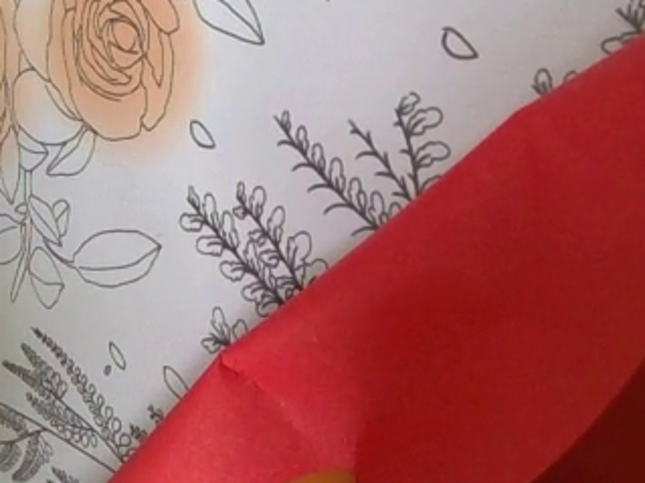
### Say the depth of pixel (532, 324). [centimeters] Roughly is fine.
7 centimeters

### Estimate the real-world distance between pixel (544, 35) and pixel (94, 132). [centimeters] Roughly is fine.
7 centimeters

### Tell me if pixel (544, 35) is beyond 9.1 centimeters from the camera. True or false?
false

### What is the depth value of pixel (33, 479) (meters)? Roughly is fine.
0.15 meters

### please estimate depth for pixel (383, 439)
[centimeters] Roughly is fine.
8 centimeters

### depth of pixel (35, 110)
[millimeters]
120 millimeters

